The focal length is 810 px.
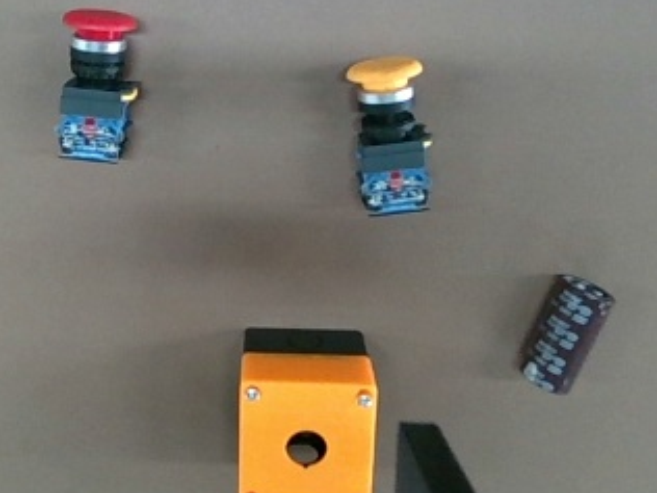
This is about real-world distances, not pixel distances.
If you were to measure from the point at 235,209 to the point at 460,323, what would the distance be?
149 mm

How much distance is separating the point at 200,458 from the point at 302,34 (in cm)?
27.2

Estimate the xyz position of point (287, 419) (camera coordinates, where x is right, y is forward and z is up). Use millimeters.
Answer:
(-23, 440, -90)

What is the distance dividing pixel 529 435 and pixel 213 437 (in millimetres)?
193

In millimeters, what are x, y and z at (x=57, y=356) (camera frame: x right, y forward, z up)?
(-167, 487, -68)

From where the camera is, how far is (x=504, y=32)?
0.433 meters

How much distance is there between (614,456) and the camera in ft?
1.752

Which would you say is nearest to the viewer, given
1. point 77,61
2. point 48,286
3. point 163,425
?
point 77,61

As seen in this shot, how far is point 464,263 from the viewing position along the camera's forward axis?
48.1cm

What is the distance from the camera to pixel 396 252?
0.476m

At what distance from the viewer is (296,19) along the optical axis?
423 millimetres

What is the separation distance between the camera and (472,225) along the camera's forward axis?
1.550 feet

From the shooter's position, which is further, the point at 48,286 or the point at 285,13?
the point at 48,286

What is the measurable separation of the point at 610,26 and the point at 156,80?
244 mm

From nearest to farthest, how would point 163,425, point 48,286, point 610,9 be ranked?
point 610,9, point 48,286, point 163,425

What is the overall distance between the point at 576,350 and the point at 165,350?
0.235 meters

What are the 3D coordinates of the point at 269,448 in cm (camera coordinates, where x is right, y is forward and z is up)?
(-3.3, 44.5, -10.7)

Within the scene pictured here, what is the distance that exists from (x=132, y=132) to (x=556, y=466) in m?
0.330

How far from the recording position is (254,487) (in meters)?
0.453

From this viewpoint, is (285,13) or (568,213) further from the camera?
(568,213)

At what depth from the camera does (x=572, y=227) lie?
18.77 inches

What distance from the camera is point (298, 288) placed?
48.0 centimetres

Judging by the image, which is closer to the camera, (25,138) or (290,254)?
(25,138)
